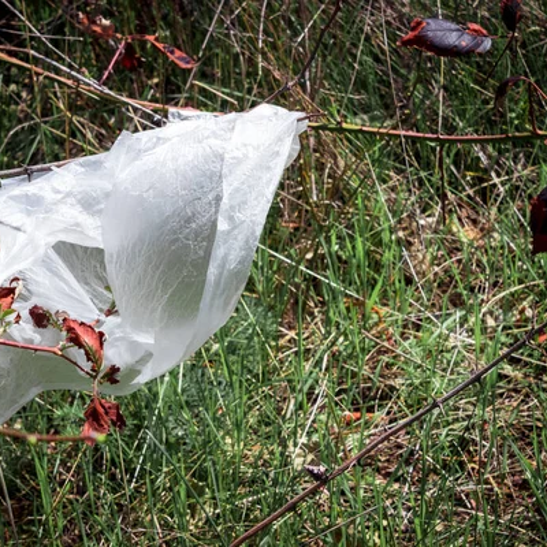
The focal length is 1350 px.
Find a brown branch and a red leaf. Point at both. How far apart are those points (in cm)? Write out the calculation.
Brown branch: pixel (427, 134), depth ≈ 101.9 cm
Red leaf: pixel (446, 37), depth ≈ 89.6 cm
Offset in the image plane ≈ 5.2 cm
Depth offset = 101.9 − 89.6 = 12.3 cm
Total distance = √(offset in the image plane² + depth offset²) = √(5.2² + 12.3²) = 13.4 cm
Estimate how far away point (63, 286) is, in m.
0.902
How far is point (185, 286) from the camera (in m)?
0.884
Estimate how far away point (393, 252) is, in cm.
122.3
